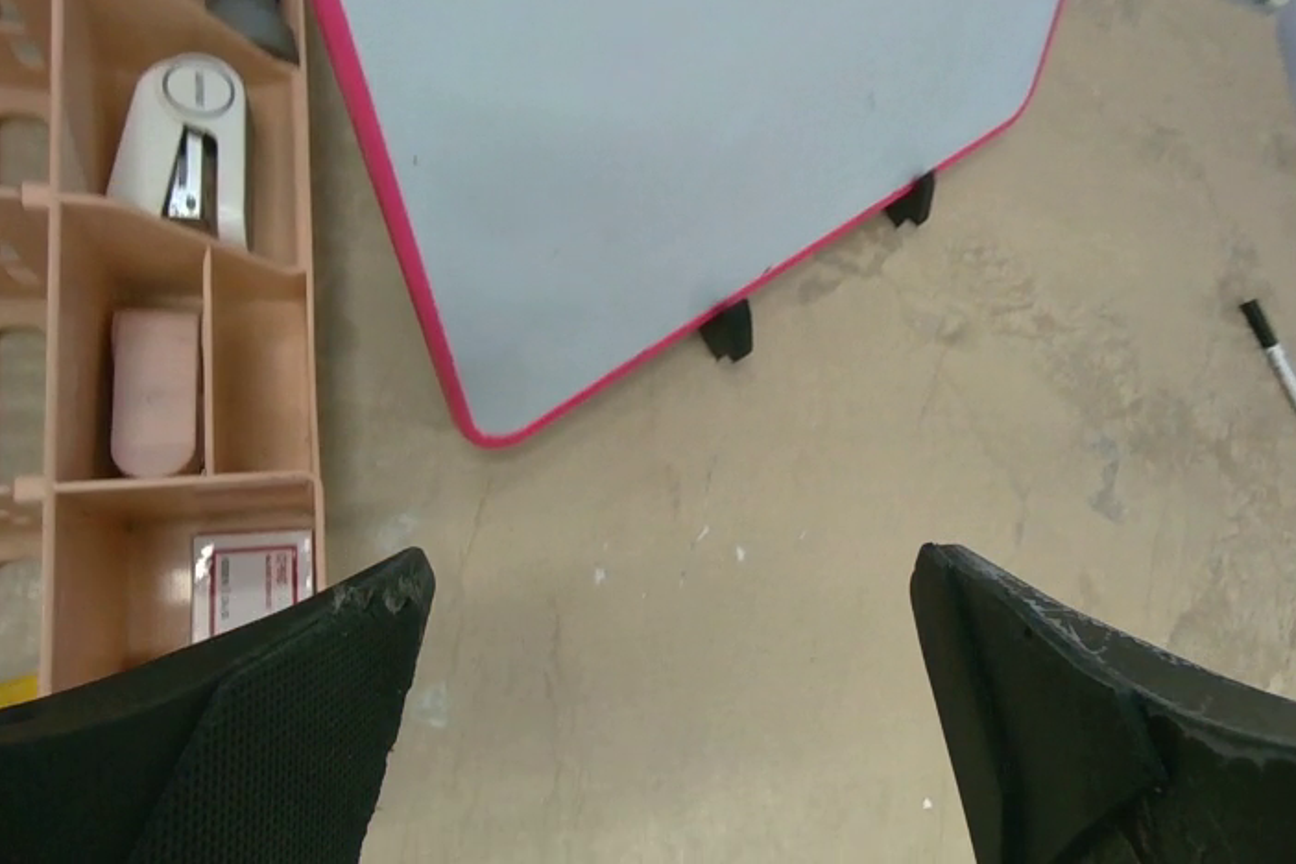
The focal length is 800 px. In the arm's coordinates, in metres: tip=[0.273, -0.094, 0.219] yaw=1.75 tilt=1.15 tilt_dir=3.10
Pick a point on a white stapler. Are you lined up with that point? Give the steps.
White stapler: at (180, 163)
Going straight down, the gripper lands at: (483, 605)
Error right in the image ≈ -0.121 m
Error up in the image ≈ 0.138 m
Image right, in the arm's axes = (cos(yaw), sin(yaw)) = (cos(1.75), sin(1.75)) = (-0.178, 0.984)
Image up, in the arm's axes = (-sin(yaw), cos(yaw)) = (-0.984, -0.178)
Move = error right × image right + error up × image up = -0.121 × (-0.178, 0.984) + 0.138 × (-0.984, -0.178) = (-0.114, -0.144) m
New position = tip + move = (0.273, -0.094) + (-0.114, -0.144) = (0.159, -0.238) m
Distance to move = √((-0.114)² + (-0.144)²) = 0.184 m
Lined up (within 0.02 m)? 0.184 ≥ 0.02, so no
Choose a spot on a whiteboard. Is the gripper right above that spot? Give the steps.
Whiteboard: at (632, 133)
Going straight down, the gripper lands at: (483, 605)
Error right in the image ≈ 0.016 m
Error up in the image ≈ 0.154 m
Image right, in the arm's axes = (cos(yaw), sin(yaw)) = (cos(1.75), sin(1.75)) = (-0.178, 0.984)
Image up, in the arm's axes = (-sin(yaw), cos(yaw)) = (-0.984, -0.178)
Move = error right × image right + error up × image up = 0.016 × (-0.178, 0.984) + 0.154 × (-0.984, -0.178) = (-0.154, -0.012) m
New position = tip + move = (0.273, -0.094) + (-0.154, -0.012) = (0.119, -0.106) m
Distance to move = √((-0.154)² + (-0.012)²) = 0.154 m
Lined up (within 0.02 m)? 0.154 ≥ 0.02, so no
